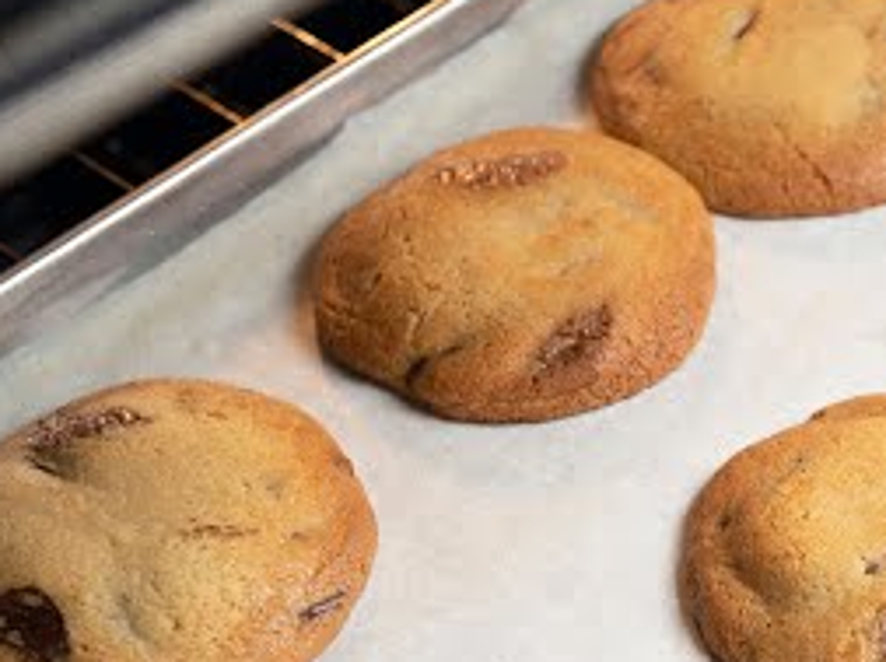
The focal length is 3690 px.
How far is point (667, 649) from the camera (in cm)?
92.1
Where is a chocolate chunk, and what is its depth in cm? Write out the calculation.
Location: (502, 169)
Edge pixels: (432, 176), (569, 162)
Size in pixels = √((569 - 432)² + (176 - 162)²) = 138 px
Real size ≈ 3.7 cm
Depth = focal length · real size / size in pixels = 3690 · 3.7 / 138 = 98.9 cm
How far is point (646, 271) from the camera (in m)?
0.981
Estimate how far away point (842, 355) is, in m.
0.988
